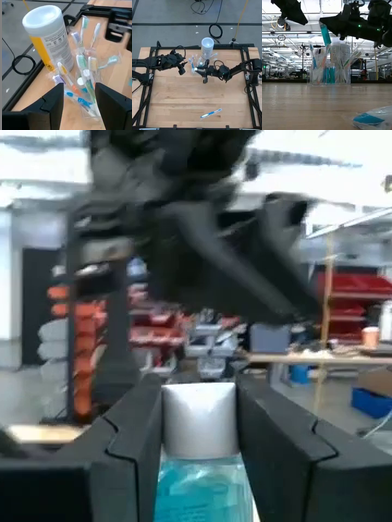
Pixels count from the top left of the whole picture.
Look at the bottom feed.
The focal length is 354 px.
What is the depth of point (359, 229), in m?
4.35
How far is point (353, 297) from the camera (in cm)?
309.9
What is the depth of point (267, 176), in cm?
402.7
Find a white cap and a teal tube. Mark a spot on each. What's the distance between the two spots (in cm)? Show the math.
White cap: at (201, 415), depth ≈ 9.4 cm
Teal tube: at (196, 477), depth ≈ 9.5 cm
Difference across the image ≈ 1.7 cm
Depth difference = 9.5 − 9.4 = 0.1 cm
Straight-line distance = √(difference across the image² + depth difference²) = √(1.7² + 0.1²) = 1.7 cm
